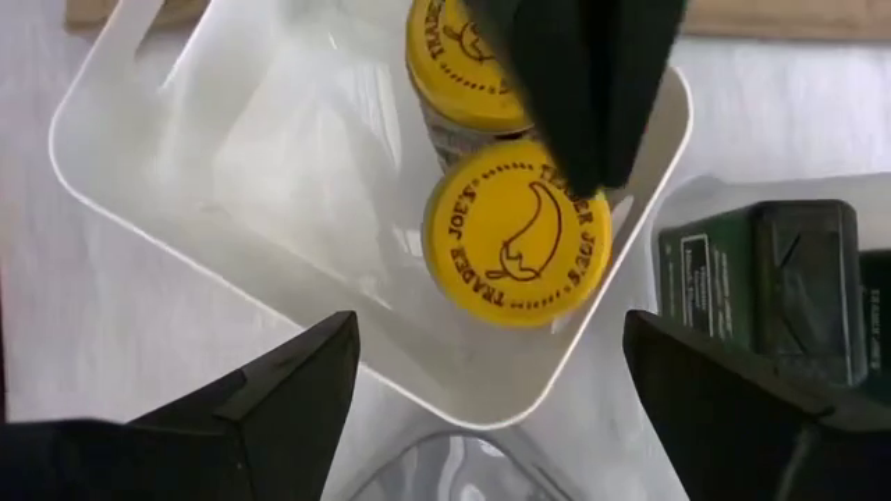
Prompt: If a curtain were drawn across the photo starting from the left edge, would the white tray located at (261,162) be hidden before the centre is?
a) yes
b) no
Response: a

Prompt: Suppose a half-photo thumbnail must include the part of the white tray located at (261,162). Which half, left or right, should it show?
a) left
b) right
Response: a

